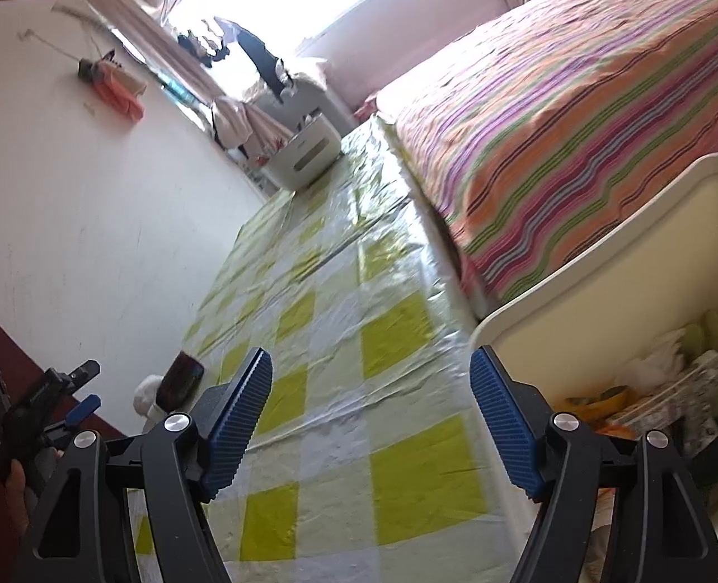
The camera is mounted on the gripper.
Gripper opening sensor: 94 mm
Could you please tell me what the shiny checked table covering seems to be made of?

Thin, shiny plastic

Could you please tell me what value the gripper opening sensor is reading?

94 mm

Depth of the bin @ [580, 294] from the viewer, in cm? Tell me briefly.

15.2 centimeters, roughly.

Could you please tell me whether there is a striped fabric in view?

Yes, a colourful striped fabric is in view at the upper right.

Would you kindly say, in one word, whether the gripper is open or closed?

Open

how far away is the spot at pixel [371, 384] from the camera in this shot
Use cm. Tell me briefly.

About 21.3 centimeters.

